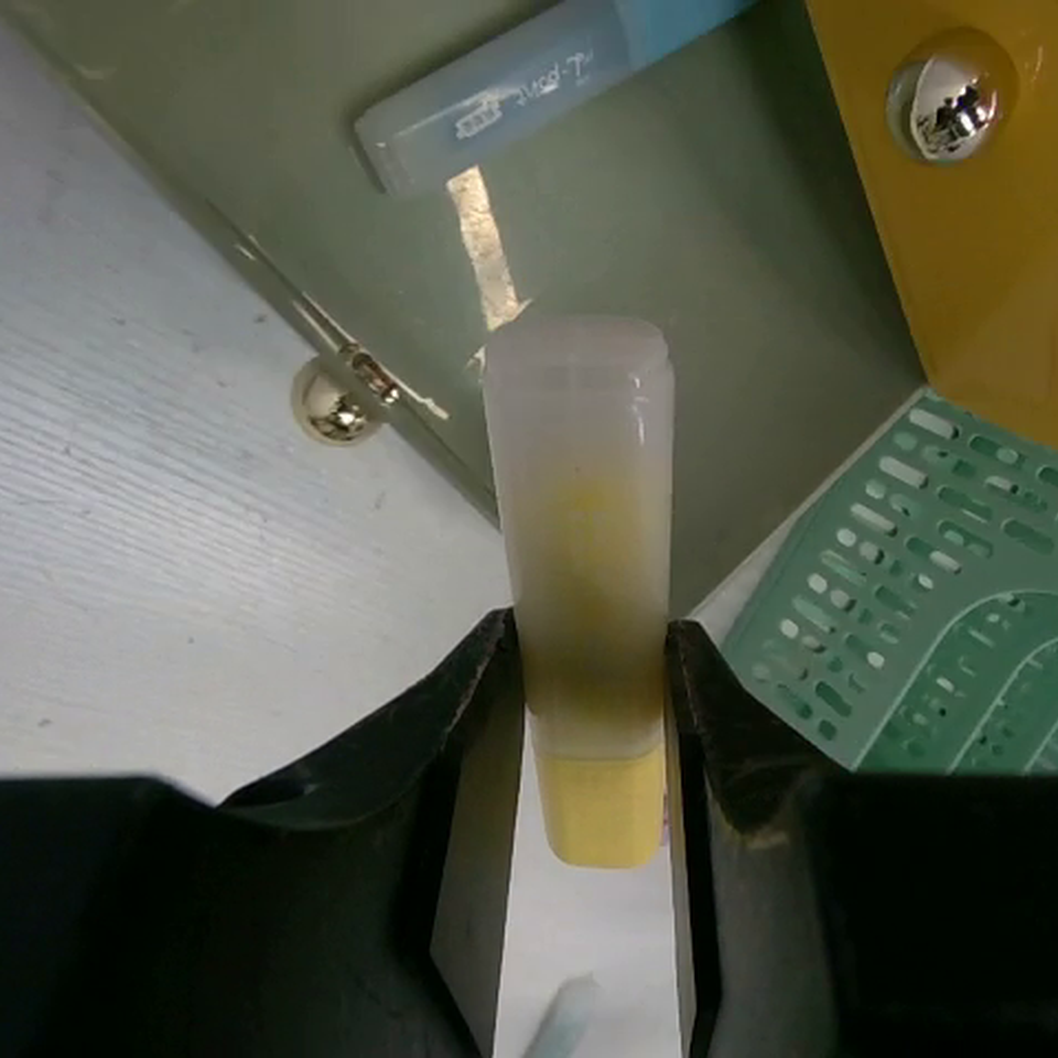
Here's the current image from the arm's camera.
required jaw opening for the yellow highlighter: 2.2 centimeters
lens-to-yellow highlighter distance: 10.8 centimeters
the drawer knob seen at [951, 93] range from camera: 15.4 centimeters
